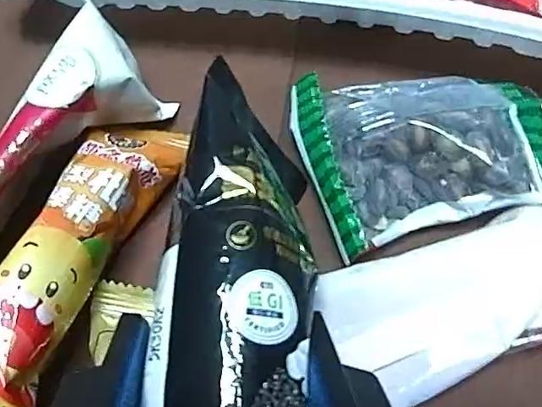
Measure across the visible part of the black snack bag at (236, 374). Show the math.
True size ≈ 3.1 cm
Edge pixels: (145, 371), (304, 377)
Apparent size = sqrt((304 - 145)^2 + (377 - 371)^2) = 159 px
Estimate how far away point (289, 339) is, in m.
0.099
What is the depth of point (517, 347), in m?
0.123
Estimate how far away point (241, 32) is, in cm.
20.5
